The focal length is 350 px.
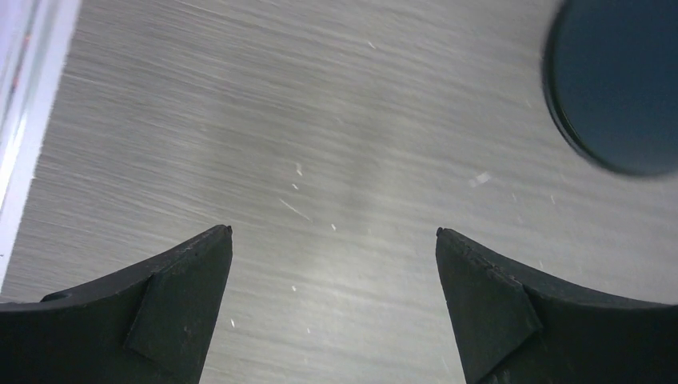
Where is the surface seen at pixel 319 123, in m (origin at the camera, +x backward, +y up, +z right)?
(-0.347, 0.071, -0.019)

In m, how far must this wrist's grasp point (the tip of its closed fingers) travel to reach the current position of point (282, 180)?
0.205

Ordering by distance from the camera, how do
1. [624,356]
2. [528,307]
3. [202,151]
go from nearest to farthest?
[624,356], [528,307], [202,151]

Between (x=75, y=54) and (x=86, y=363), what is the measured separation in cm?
37.8

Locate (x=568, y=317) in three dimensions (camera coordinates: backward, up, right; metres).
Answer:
(-0.064, -0.023, 0.043)

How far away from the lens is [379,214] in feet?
1.154

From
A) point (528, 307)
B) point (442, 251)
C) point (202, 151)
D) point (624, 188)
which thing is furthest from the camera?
point (624, 188)

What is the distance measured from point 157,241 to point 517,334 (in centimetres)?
33.8

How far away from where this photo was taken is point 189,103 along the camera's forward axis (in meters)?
0.339

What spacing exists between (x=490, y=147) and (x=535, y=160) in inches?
2.00

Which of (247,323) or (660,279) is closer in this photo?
(247,323)

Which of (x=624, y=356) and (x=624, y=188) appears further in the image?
(x=624, y=188)

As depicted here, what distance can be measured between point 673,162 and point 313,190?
1.273 feet

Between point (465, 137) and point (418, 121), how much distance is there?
2.06 inches

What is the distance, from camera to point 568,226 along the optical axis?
14.37 inches

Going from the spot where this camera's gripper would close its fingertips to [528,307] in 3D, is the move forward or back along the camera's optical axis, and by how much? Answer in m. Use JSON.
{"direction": "back", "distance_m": 0.072}

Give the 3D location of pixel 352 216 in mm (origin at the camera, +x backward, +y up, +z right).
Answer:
(-350, -22, 14)

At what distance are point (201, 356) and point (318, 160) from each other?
24.7cm

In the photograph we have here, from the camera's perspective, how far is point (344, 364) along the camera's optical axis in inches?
13.83

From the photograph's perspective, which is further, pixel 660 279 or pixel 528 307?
pixel 660 279

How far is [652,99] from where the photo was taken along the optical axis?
0.357m

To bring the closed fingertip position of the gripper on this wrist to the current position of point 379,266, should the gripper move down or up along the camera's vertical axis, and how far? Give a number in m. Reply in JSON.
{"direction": "down", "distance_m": 0.056}

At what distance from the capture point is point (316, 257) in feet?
1.142

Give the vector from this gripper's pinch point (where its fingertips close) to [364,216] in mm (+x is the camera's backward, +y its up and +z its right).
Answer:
(-201, -5, 29)

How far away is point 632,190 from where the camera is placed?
0.369m

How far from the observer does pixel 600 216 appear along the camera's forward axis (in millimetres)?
367

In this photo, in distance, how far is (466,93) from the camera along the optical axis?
35.6 centimetres
